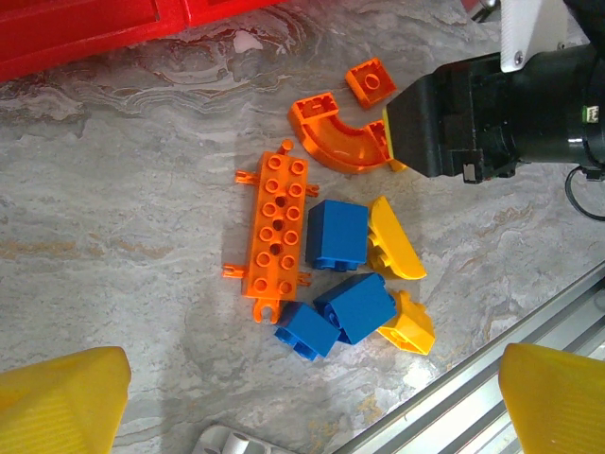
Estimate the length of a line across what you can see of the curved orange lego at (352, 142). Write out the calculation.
Actual size ≈ 8.2 cm
Opposite edges: (290, 109), (388, 161)
Apparent size = √((388 - 290)² + (161 - 109)²) = 111 px
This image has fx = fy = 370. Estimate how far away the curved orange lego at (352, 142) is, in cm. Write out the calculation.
Depth = focal length · actual size / apparent size = 370 · 8.2 / 111 = 27.3 cm
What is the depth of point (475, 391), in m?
0.293
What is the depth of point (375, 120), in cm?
30.3
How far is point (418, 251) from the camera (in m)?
0.295
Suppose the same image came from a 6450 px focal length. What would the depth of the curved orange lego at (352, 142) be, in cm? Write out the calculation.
Depth = focal length · actual size / apparent size = 6450 · 8.2 / 111 = 476.5 cm
